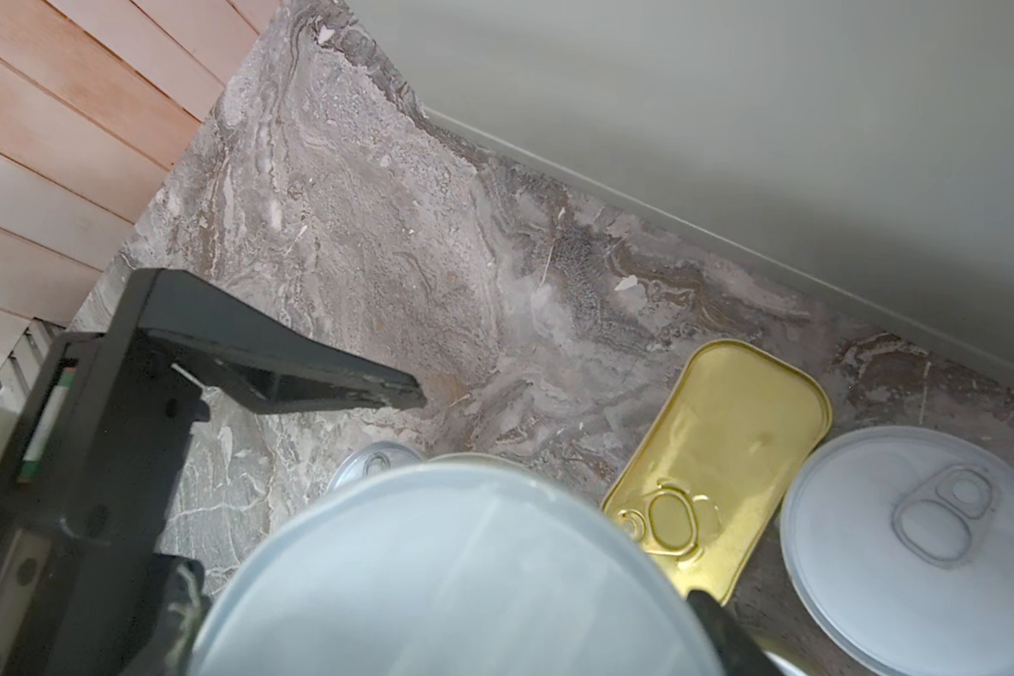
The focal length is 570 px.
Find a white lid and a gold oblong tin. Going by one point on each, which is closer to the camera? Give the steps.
White lid: at (928, 555), depth: about 18.2 cm
Gold oblong tin: at (694, 498), depth: about 22.9 cm
Comparison: 18.2 < 22.9
Closer to the camera: white lid
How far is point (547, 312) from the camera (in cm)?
34.1
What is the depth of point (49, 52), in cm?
55.2
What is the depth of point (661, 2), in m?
0.170
